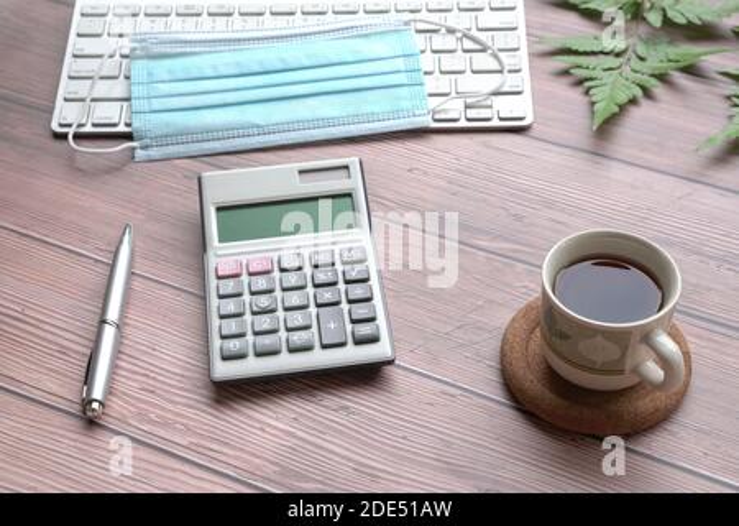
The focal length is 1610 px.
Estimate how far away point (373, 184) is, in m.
0.869
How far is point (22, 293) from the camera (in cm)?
82.3
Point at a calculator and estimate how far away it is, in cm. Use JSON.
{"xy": [291, 272], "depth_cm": 80.9}
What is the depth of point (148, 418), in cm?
77.3
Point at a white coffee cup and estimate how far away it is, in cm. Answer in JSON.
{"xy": [606, 339], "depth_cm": 73.6}
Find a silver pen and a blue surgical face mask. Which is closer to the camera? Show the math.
Silver pen: at (109, 329), depth ≈ 79.6 cm
Blue surgical face mask: at (270, 86), depth ≈ 91.0 cm
Depths: 79.6 < 91.0
Closer: silver pen
